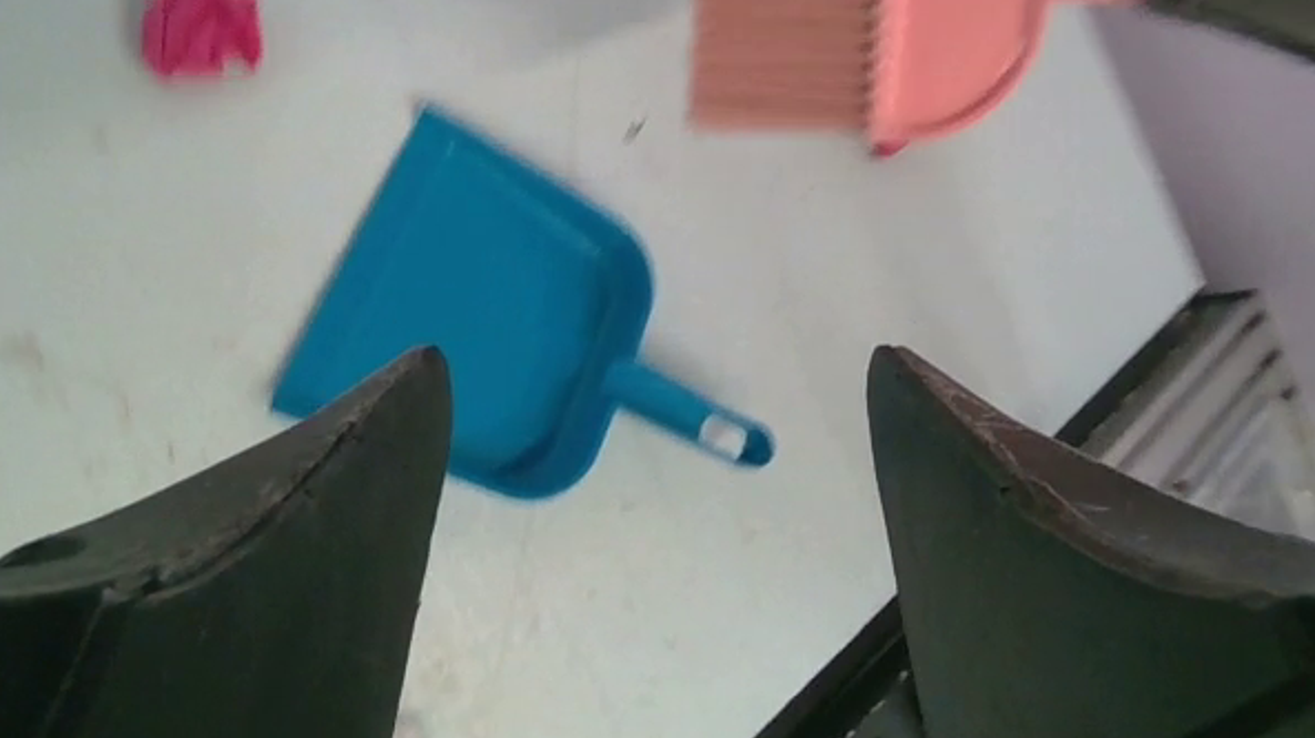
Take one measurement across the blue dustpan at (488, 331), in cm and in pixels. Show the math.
True size ≈ 17.6 cm
Edges: (346, 255), (739, 465)
Size in pixels = √((739 - 346)² + (465 - 255)²) = 446 px
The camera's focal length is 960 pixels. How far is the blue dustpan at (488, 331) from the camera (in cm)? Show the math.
Distance from the camera = focal length · true size / size in pixels = 960 · 17.6 / 446 = 37.9 cm
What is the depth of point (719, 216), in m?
0.43
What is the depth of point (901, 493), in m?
0.12
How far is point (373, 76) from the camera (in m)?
0.36
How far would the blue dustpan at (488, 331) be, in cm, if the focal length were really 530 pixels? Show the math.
Distance from the camera = focal length · true size / size in pixels = 530 · 17.6 / 446 = 20.9 cm
